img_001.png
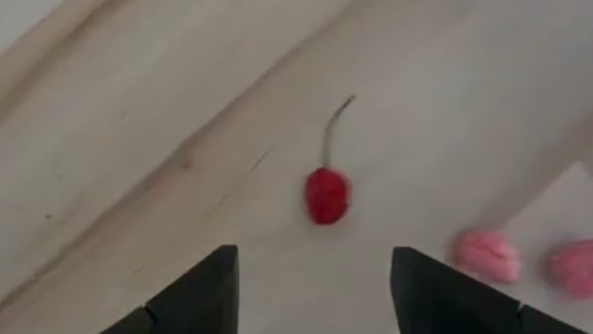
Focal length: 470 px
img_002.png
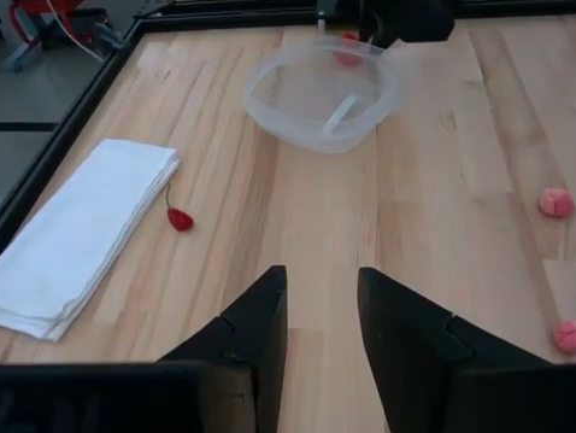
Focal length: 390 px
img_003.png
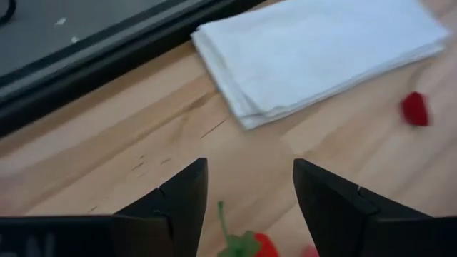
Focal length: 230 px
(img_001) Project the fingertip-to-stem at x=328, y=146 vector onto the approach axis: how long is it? 132 mm
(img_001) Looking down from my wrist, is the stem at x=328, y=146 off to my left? no
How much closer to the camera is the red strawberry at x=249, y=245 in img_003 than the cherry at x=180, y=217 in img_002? 238 mm
